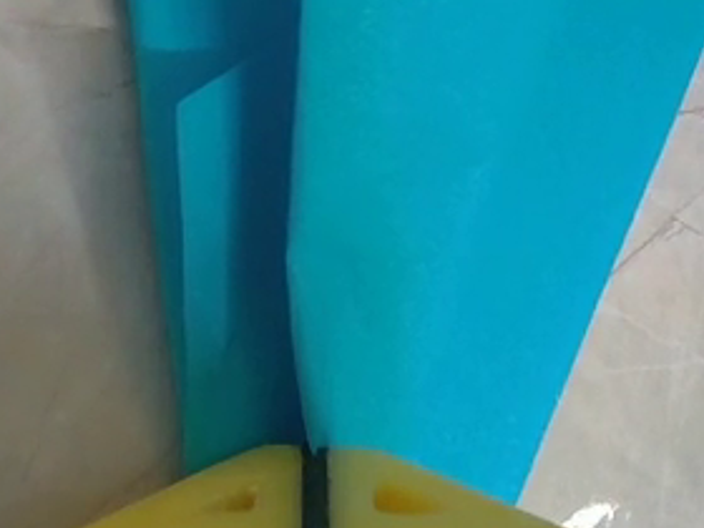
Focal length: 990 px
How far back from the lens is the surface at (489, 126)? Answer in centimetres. about 10.6 cm
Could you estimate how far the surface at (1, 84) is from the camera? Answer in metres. about 0.073 m
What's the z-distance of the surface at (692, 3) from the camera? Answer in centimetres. about 13.2 cm
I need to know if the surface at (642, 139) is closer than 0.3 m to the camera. yes
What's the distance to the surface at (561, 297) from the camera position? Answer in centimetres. about 12.4 cm
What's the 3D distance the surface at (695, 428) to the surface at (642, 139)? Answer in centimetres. about 4.9 cm
